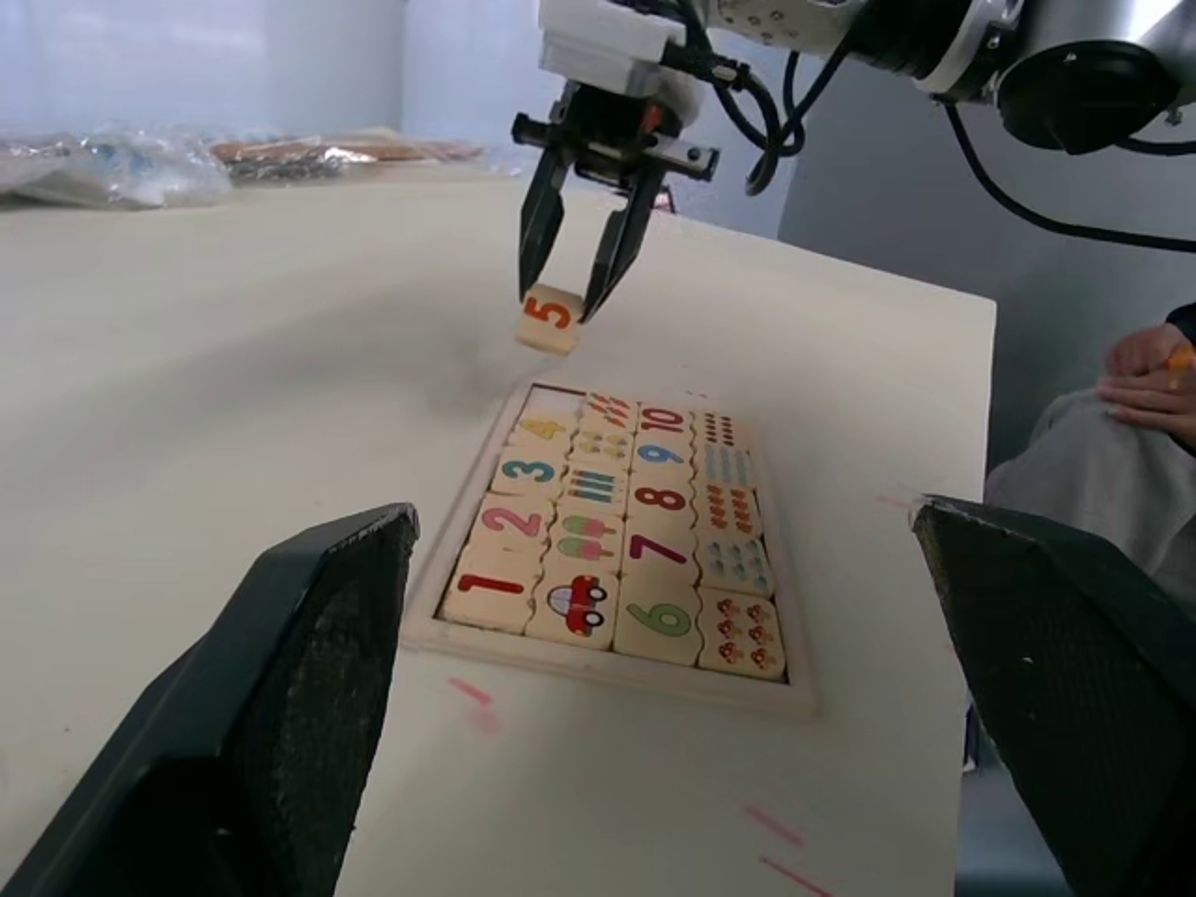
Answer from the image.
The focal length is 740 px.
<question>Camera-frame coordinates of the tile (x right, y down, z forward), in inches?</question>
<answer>(0.8, 2.2, 9.7)</answer>
